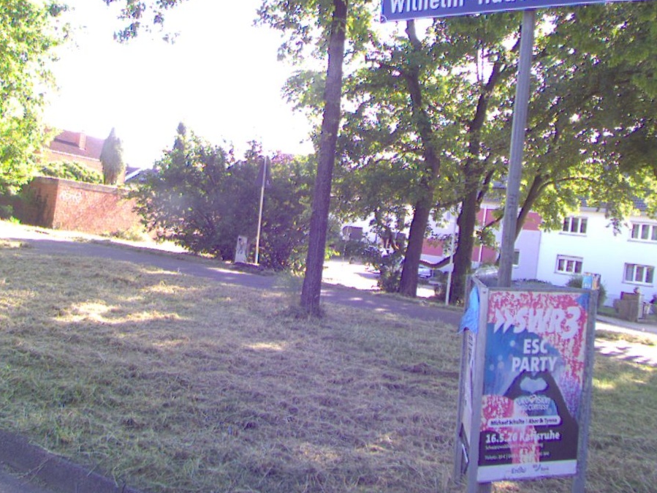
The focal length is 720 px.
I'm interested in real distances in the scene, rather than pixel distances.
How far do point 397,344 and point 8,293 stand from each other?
4.81m

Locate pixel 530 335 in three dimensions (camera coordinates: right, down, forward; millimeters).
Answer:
(945, 401, 3564)

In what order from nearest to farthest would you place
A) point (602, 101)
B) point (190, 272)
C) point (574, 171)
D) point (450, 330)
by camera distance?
point (450, 330) < point (190, 272) < point (602, 101) < point (574, 171)

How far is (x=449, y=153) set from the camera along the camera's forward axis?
22.0 metres

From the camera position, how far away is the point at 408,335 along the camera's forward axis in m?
10.3

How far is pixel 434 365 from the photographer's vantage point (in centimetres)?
776

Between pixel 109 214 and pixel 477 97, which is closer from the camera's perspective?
pixel 477 97

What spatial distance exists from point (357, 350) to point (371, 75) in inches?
682

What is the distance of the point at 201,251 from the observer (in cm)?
2183

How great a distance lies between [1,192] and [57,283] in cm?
2086

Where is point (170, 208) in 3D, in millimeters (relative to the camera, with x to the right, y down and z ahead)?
(-4921, -1138, 21921)

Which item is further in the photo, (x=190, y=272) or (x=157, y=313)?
(x=190, y=272)

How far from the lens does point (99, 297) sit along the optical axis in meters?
9.60

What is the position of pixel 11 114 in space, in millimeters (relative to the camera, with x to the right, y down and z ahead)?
(-13451, -5382, 29208)

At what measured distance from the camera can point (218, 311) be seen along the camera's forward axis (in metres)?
9.99

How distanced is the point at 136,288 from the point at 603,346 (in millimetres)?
8747

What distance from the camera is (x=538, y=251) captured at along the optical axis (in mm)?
52820

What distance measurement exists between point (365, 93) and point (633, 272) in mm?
30793

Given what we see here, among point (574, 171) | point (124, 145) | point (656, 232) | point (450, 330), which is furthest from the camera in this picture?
point (656, 232)

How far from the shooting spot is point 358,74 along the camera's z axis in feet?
83.3

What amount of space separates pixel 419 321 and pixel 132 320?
5.87 metres

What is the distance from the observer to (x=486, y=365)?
27.3 ft

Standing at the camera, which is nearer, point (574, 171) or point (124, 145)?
point (574, 171)
